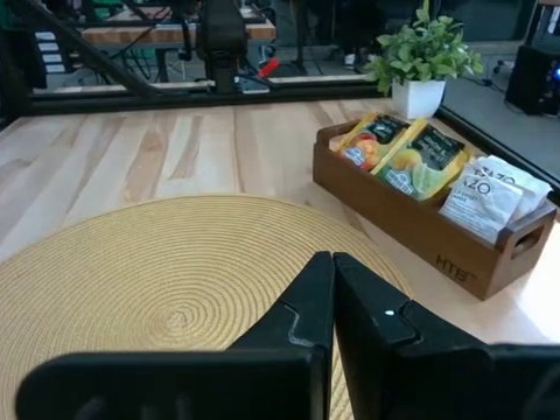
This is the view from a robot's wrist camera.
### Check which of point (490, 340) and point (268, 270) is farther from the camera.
point (268, 270)

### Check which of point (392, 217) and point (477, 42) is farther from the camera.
point (477, 42)

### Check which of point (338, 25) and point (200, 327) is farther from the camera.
point (338, 25)

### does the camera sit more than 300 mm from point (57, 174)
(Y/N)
Y

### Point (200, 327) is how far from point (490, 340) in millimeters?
around 211 mm

